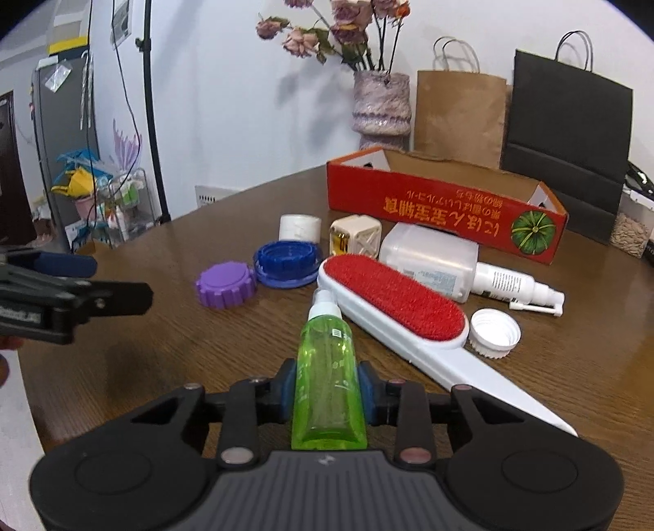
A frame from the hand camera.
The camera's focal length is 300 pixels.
What's the camera's distance to the green spray bottle at <327, 368>? Answer in mm. A rough figure will do. Digits only.

124

What's the camera's distance to the red lint brush at <393, 300>? Answer in mm. A rough figure will do. Digits only.

204

What's the camera's distance to pixel <250, 327>? Answer in mm. A rough figure will do. Digits only.

227

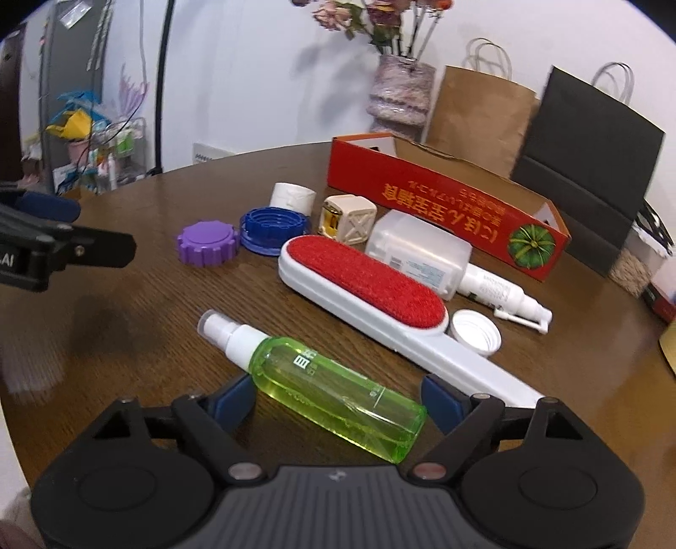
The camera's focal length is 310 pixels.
What's the camera's distance to the green spray bottle at <333, 386>? Answer in mm. A rough figure will do. Digits only.

139

What's the camera's distance to the white cap at <475, 331>? Answer in mm. A rough figure will do. Digits only.

209

What's the camera's distance to pixel <383, 344>? Answer in mm. A rough figure will do. Digits only.

196

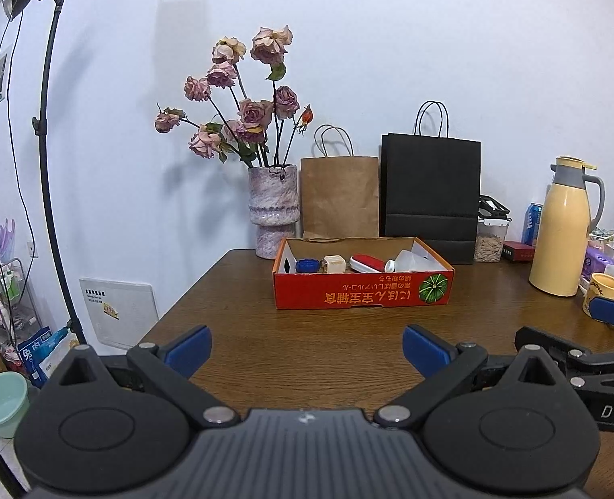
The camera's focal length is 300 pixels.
What's the camera's distance to pixel <99, 121>? Answer in mm. A rough figure will do. Digits only.

818

What's the camera's distance to the red box at <364, 280>? Answer in mm. A rough figure will do. Digits only.

502

What's the camera's distance to the brown wooden tabletop at <310, 339>? Answer in mm. A rough figure will do. Digits only.

437

